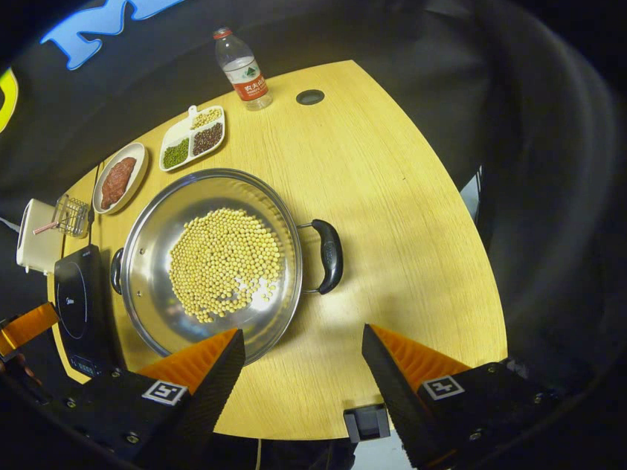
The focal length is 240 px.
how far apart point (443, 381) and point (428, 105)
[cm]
roughly 65.5 centimeters

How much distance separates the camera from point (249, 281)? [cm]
roughly 30.0 centimeters

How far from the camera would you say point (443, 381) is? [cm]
roughly 6.7 centimeters

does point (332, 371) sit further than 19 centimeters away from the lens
yes

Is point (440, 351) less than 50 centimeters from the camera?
yes

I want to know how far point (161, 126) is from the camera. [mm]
roughly 479 millimeters

